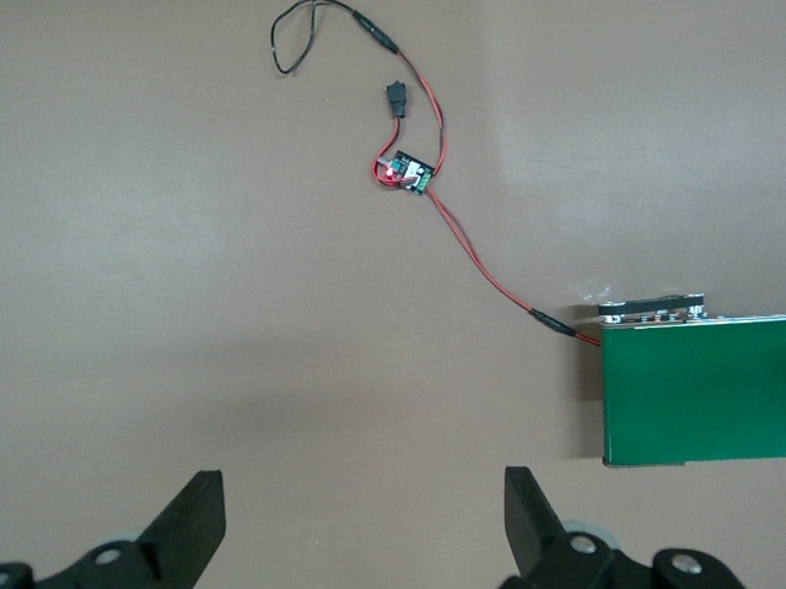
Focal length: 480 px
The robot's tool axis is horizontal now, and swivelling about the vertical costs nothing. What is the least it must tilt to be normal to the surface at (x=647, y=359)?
About 88°.

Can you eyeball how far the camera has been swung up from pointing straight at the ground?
About 7°.

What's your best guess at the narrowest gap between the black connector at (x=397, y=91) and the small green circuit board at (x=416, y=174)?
About 0.038m.

